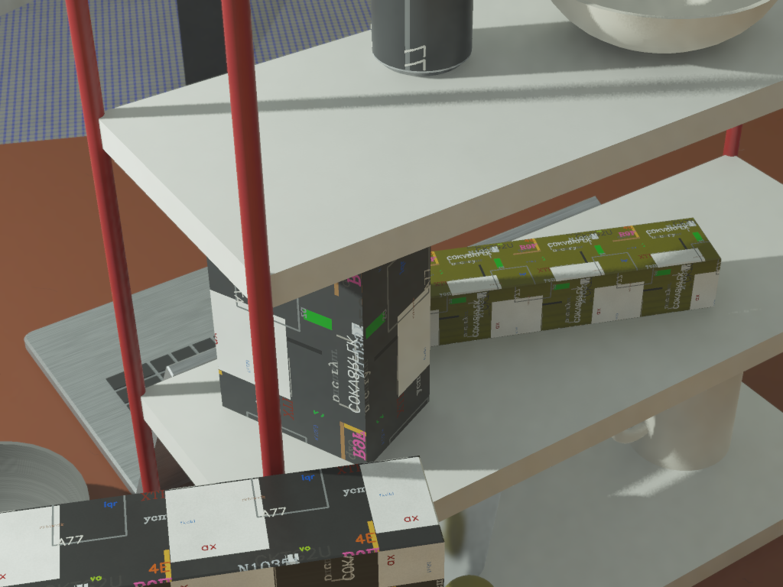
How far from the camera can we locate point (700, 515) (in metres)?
0.997

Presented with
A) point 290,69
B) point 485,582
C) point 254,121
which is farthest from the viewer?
point 485,582

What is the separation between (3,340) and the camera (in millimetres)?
1188

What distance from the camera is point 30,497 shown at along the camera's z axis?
1.015 meters

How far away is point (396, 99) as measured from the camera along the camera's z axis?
0.727 m

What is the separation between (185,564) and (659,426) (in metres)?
0.486

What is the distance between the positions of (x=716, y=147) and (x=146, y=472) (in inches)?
30.48

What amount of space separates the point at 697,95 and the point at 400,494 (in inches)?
10.04

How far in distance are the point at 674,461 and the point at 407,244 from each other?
45.3 cm

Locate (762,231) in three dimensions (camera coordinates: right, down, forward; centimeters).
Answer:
(24.6, -4.1, 95.1)

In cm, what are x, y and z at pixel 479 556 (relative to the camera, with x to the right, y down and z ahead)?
(5.8, 17.1, 93.6)

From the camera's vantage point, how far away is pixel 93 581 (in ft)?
2.008

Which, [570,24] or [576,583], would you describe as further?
[576,583]

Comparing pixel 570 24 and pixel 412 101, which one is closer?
pixel 412 101

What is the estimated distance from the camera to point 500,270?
33.69 inches

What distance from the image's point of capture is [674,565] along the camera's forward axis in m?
0.961

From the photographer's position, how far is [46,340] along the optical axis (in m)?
1.168
